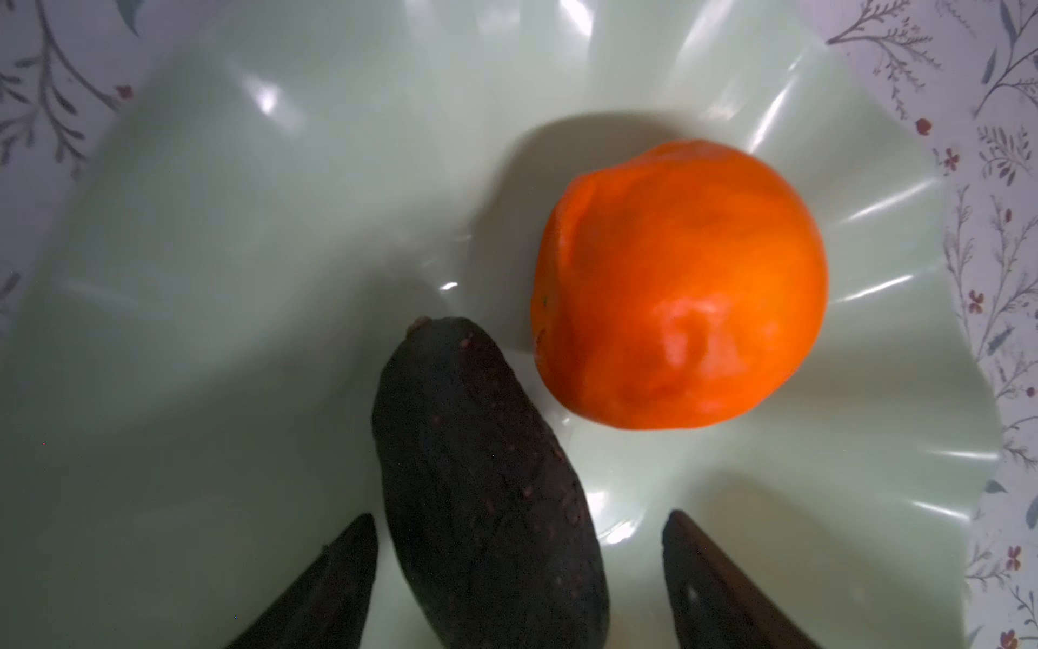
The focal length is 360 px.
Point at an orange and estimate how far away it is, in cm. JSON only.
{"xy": [683, 278], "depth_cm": 7.4}
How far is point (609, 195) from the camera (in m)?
0.083
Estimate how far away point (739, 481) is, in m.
0.143
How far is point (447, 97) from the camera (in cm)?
9.9
